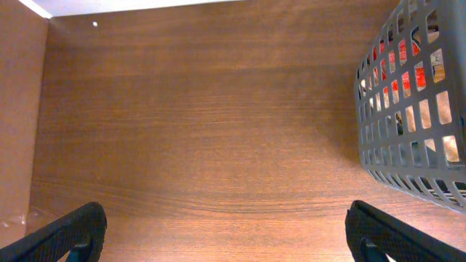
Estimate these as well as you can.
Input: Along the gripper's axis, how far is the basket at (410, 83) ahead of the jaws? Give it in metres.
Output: About 0.156 m
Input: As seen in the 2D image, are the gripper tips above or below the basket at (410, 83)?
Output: Below
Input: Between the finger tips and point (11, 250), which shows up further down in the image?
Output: Point (11, 250)
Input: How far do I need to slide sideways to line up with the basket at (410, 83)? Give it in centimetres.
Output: 17.3 cm to the right
